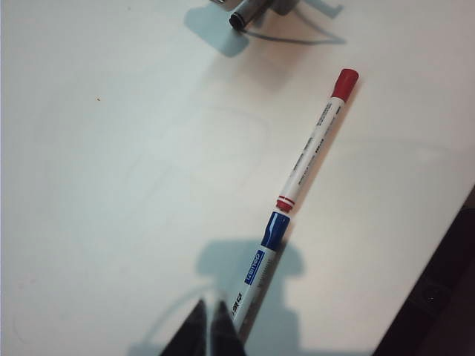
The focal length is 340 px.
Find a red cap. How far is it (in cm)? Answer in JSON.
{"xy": [346, 79], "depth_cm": 30.8}
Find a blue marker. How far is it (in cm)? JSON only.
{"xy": [254, 281], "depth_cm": 27.1}
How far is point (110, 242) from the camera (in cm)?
31.8
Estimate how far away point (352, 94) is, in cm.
31.8
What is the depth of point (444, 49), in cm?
31.5
